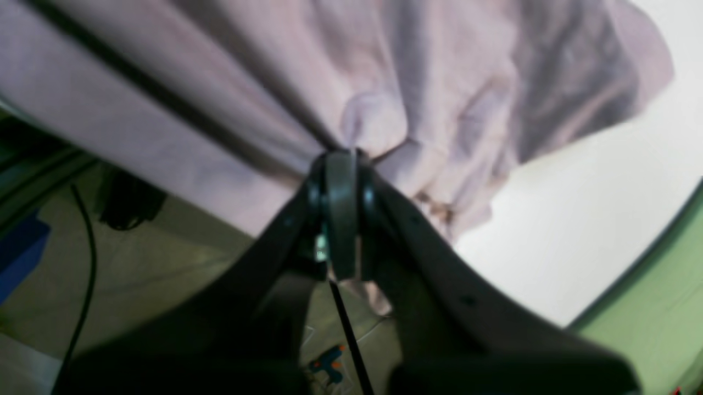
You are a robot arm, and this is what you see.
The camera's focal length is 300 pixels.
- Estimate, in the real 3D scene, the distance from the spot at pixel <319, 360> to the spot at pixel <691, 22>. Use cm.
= 125.2
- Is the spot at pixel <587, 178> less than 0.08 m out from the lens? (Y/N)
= N
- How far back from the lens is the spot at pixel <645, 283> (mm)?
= 254
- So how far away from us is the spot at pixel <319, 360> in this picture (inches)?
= 44.9
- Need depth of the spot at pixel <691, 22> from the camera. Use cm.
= 16.1
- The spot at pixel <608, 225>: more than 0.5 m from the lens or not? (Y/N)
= N
